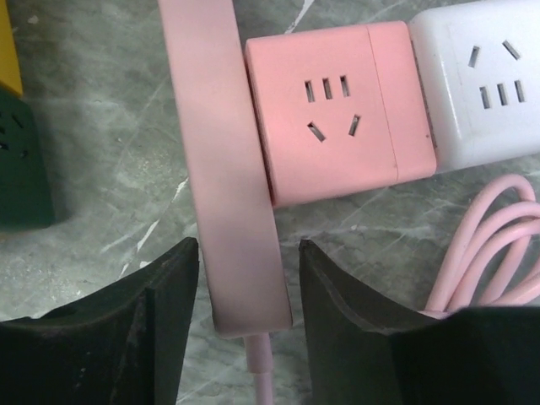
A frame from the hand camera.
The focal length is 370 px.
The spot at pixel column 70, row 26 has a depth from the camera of 170 mm.
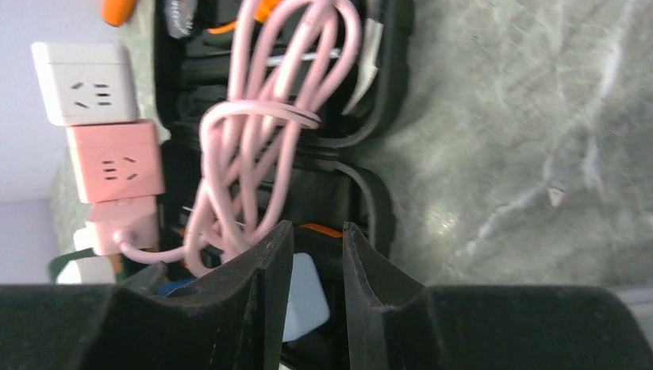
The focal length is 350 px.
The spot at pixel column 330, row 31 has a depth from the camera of 181 mm.
